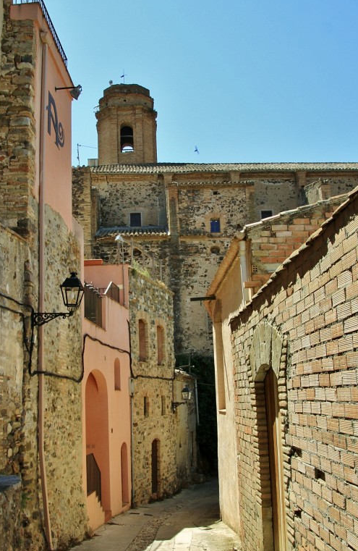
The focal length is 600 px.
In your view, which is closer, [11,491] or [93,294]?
[11,491]

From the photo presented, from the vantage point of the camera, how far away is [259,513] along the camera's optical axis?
713 centimetres

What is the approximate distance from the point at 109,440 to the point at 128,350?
3.28 meters

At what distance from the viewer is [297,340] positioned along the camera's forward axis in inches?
205

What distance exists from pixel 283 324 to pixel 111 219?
26.3m

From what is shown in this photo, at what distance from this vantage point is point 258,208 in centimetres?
3123

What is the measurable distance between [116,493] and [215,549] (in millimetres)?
5882

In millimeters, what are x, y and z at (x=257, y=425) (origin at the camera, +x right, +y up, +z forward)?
(943, -1809, 7250)

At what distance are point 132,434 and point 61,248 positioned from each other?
8231 mm

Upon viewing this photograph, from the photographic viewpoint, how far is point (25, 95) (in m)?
9.39

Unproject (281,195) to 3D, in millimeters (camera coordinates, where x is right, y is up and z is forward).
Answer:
(5369, 4191, 31758)

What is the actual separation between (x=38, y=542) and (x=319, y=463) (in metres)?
5.23

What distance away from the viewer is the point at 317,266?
4.59m

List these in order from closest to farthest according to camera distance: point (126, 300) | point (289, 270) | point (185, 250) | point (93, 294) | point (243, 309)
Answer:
1. point (289, 270)
2. point (243, 309)
3. point (93, 294)
4. point (126, 300)
5. point (185, 250)

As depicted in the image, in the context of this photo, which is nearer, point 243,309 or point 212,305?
point 243,309

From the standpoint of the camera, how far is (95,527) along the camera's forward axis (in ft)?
40.0

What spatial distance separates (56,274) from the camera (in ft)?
32.8

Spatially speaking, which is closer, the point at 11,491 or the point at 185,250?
the point at 11,491

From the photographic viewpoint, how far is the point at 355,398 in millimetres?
3755

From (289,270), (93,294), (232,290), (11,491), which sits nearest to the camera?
(289,270)

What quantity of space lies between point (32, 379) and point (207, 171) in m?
23.7

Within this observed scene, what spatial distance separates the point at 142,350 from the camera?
60.5 feet

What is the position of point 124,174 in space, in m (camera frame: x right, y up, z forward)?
(-2.82, 5.25, 31.48)
